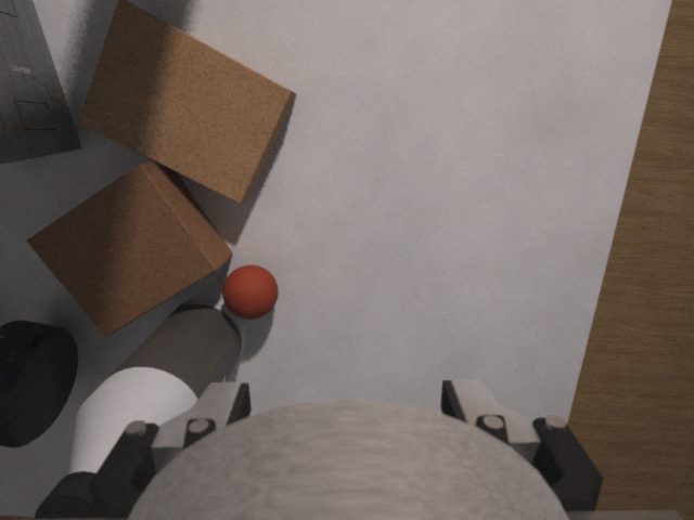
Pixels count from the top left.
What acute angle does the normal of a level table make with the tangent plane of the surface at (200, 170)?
90 degrees.

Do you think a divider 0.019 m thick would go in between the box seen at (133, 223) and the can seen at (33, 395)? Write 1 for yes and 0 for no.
1

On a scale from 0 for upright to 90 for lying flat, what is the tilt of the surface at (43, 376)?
0 degrees.

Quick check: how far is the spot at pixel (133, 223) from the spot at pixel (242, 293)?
0.082 m.

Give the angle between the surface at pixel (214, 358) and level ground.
90 degrees.

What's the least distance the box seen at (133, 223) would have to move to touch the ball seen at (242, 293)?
0.009 m.

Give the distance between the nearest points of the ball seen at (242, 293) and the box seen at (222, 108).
0.045 m.

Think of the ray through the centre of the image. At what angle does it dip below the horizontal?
74 degrees.

